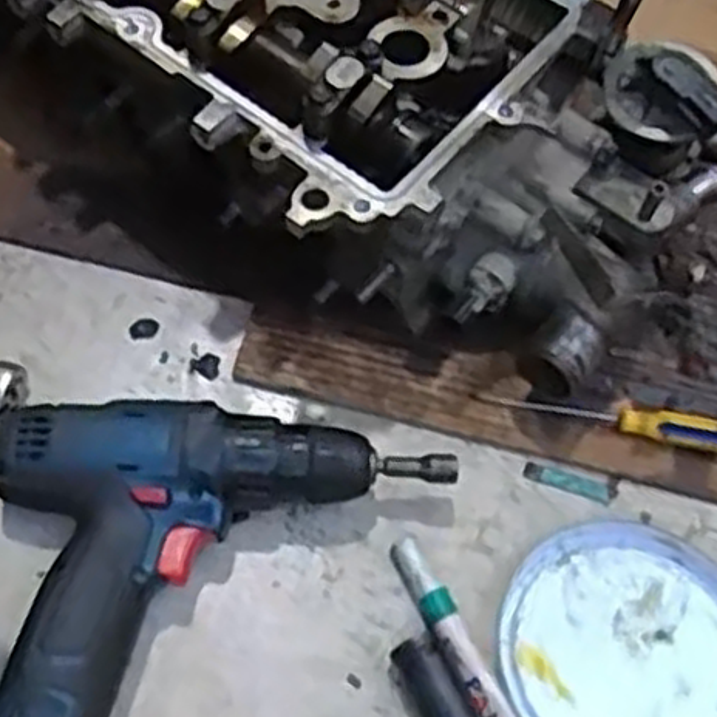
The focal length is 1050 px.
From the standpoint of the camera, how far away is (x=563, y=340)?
0.527m

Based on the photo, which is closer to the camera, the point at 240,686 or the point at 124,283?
the point at 240,686

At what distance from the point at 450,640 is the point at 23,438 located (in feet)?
0.727

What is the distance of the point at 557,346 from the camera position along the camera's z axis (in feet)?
1.720

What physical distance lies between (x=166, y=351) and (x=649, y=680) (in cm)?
29.0

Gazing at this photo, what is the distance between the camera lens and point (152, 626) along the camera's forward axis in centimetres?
50.1

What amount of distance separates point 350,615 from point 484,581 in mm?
69

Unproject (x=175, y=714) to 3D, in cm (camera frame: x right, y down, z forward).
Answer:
(-8.4, 16.2, 48.6)

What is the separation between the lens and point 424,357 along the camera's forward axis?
580mm

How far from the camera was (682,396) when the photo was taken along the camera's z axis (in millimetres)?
582

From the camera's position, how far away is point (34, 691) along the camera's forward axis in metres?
0.439

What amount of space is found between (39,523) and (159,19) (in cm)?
26.1

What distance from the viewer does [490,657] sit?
506 mm

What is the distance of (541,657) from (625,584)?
57mm

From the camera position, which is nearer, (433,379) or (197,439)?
(197,439)

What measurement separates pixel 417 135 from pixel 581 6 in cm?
11.7

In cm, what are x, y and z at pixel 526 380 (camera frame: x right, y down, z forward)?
(8.8, 1.1, 56.7)

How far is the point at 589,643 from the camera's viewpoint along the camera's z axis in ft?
1.688

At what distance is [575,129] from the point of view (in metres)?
0.557

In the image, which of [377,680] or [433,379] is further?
[433,379]

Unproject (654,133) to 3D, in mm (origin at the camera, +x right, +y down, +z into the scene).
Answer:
(151, -115, 546)
